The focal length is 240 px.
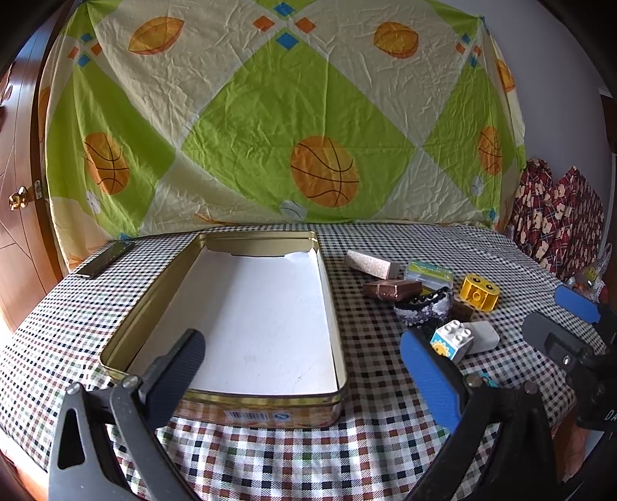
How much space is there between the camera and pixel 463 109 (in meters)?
0.427

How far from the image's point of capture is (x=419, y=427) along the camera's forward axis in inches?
5.36

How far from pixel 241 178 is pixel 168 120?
8.46 inches

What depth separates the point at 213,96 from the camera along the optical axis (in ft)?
1.180

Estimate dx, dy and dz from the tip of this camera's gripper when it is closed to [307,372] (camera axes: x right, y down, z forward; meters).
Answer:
(0.005, 0.059, 0.058)

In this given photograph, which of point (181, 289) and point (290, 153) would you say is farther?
point (290, 153)

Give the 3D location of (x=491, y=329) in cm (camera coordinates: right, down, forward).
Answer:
(22.1, 7.6, 20.0)

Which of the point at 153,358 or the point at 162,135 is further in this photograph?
the point at 162,135

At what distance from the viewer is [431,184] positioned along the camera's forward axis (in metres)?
0.518

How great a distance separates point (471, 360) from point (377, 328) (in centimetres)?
11.7

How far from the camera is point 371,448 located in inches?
4.88

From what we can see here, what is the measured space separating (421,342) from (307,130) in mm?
456

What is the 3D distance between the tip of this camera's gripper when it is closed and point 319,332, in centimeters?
11.3

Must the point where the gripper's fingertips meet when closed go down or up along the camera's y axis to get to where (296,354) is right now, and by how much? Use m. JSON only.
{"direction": "down", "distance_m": 0.050}

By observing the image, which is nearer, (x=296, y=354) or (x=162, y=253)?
(x=296, y=354)

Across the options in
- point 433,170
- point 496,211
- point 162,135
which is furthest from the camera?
point 496,211

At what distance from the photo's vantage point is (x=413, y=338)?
9.5 cm

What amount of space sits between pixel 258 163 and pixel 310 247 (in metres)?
0.215

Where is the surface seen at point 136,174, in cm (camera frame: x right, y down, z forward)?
(-37.0, -20.0, 40.5)

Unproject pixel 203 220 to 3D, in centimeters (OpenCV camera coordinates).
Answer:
(-22.7, -9.9, 50.4)

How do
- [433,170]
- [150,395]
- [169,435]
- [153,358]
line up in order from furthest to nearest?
1. [433,170]
2. [153,358]
3. [169,435]
4. [150,395]

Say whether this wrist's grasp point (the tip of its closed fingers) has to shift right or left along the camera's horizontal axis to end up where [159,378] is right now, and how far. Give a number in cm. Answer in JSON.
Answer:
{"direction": "left", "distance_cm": 5.0}

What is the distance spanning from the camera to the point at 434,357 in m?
0.079

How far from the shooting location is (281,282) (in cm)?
32.1

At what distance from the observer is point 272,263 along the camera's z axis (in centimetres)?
37.2

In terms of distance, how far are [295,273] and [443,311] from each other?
20.9cm

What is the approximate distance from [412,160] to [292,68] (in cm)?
34.8
